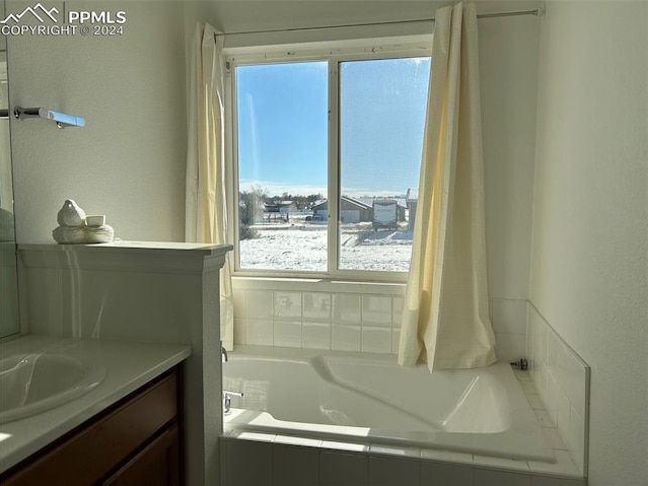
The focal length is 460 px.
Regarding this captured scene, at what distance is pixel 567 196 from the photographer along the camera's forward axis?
1710 millimetres

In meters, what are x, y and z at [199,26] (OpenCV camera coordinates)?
(-0.66, -1.15, 2.46)

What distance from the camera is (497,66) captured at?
7.47 feet

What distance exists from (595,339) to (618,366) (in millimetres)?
182

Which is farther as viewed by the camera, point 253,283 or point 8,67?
point 253,283

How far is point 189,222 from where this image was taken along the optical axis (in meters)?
2.51

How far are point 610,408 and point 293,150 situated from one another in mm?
1928

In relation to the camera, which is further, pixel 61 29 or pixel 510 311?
pixel 510 311

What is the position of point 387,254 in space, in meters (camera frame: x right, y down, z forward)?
(0.35, 0.06, 2.54)

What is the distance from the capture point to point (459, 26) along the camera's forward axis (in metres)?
2.16

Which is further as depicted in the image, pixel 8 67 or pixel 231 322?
pixel 231 322

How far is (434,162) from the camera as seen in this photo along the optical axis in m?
2.24

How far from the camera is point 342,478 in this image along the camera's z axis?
156cm

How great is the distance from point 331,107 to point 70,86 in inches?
50.3

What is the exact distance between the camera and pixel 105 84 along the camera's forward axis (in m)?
1.96

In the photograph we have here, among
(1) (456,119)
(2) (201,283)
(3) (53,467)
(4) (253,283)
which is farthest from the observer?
(4) (253,283)

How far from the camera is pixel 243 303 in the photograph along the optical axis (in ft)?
8.62

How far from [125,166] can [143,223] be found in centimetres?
29

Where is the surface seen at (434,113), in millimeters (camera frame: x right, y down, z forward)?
(532, -624, 2225)

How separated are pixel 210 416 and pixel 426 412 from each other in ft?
3.69

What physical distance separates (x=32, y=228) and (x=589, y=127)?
1865mm

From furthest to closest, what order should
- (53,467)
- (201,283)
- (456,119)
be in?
(456,119), (201,283), (53,467)

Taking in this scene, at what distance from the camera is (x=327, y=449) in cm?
157
